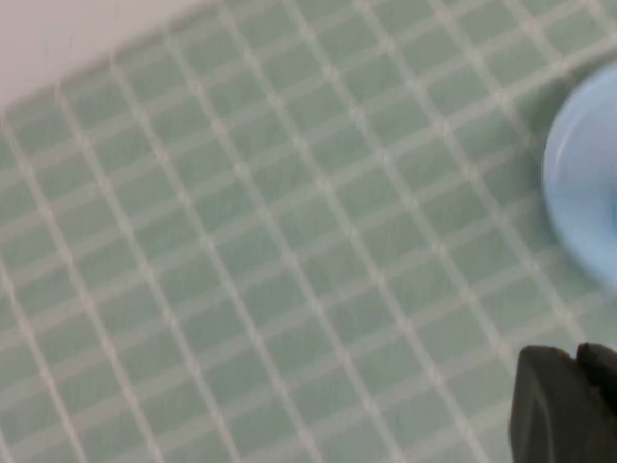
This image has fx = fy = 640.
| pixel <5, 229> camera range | 0.46 m |
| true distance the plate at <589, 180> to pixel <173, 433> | 0.32 m |
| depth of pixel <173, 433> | 0.43 m |
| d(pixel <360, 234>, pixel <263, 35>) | 0.17 m |
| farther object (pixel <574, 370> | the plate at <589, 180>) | the plate at <589, 180> |
